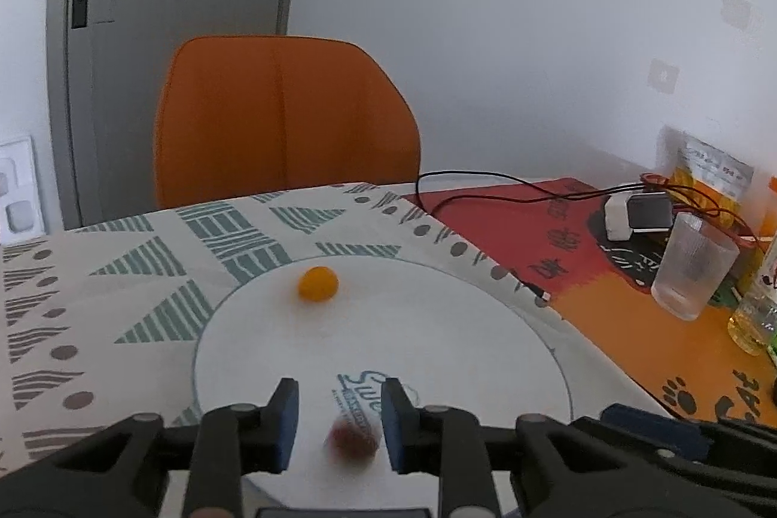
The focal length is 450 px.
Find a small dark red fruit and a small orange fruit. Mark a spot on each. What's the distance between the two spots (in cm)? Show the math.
Small dark red fruit: at (353, 439), depth ≈ 22.7 cm
Small orange fruit: at (317, 283), depth ≈ 29.2 cm
Offset in the image plane ≈ 8.6 cm
Depth offset = 29.2 − 22.7 = 6.5 cm
Straight-line distance = √(offset in the image plane² + depth offset²) = √(8.6² + 6.5²) = 10.8 cm
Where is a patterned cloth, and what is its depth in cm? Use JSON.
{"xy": [18, 315], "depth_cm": 26.2}
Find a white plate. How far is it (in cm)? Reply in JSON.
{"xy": [467, 339], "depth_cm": 28.7}
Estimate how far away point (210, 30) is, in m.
1.347
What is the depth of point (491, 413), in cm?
24.6
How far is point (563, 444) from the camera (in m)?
0.084
